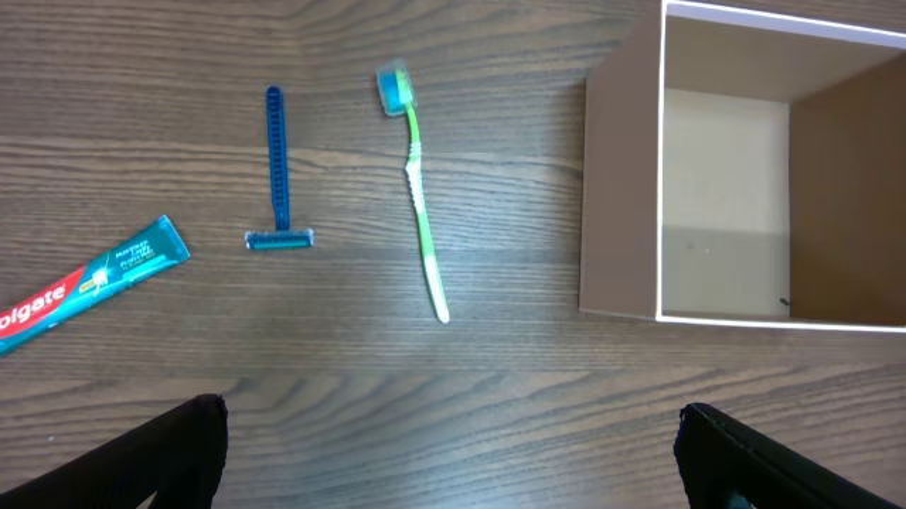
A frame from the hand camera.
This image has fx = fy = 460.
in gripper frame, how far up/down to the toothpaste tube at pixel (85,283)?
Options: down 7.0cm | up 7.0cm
down 7.0cm
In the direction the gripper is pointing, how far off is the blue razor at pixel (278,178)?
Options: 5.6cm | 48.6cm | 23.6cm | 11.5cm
23.6cm
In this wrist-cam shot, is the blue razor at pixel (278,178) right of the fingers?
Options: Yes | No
No
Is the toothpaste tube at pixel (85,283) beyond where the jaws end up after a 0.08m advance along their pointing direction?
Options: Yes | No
Yes
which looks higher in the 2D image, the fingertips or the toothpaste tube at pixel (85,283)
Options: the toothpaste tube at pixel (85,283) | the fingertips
the toothpaste tube at pixel (85,283)
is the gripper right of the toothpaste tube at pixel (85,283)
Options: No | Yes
Yes
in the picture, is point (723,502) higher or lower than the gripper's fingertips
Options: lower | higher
lower
